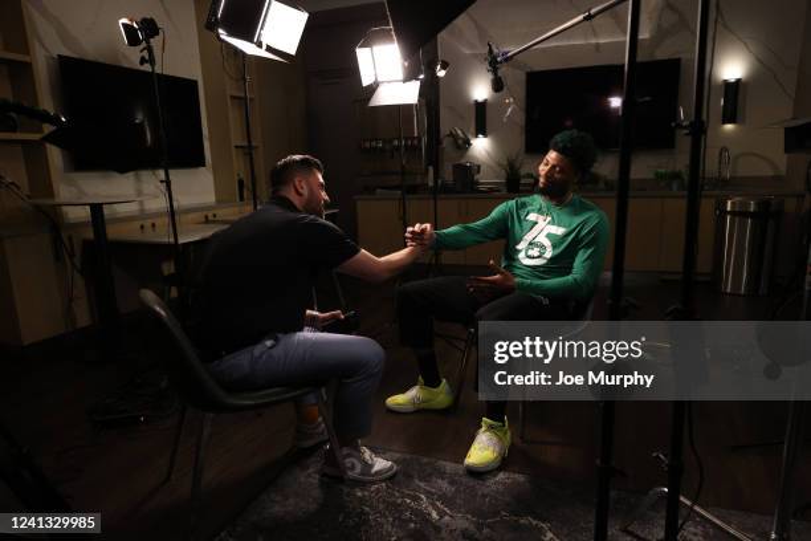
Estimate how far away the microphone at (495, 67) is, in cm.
239.3
